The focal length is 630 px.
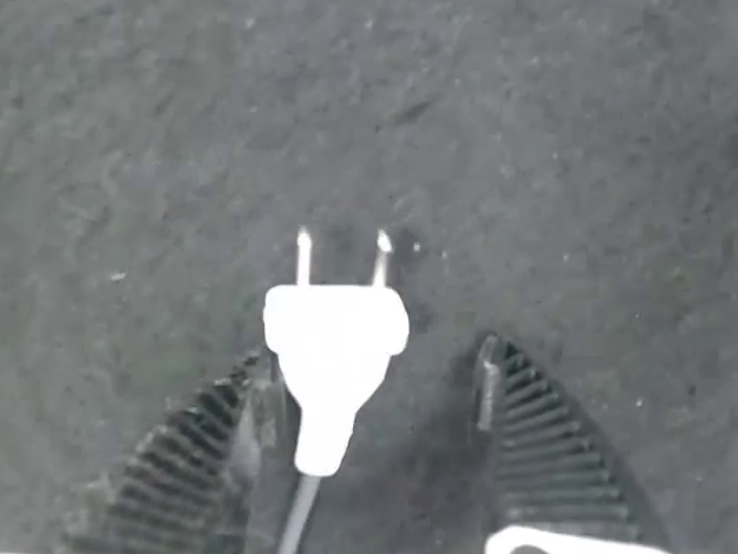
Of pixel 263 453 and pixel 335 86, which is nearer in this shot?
pixel 335 86

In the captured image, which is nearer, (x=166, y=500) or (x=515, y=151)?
(x=166, y=500)

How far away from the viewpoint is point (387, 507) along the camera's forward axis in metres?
0.14

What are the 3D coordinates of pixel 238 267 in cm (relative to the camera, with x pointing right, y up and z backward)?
(-2.3, 0.2, -11.2)

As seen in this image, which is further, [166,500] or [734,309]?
[734,309]

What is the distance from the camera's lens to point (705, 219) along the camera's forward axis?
4.64 inches

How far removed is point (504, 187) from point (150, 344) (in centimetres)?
7.0

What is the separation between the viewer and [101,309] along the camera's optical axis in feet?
0.37

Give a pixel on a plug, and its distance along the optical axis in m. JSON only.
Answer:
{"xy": [335, 335], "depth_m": 0.111}

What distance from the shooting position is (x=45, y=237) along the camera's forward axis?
10.6 centimetres

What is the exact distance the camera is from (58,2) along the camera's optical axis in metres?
0.09

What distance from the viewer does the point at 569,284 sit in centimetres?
12.0

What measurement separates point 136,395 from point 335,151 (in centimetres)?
6.0

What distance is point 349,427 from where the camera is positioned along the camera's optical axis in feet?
0.39

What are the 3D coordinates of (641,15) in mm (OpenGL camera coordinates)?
(43, 42, -103)

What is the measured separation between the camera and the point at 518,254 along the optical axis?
116 millimetres

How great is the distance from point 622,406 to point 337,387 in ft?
0.20
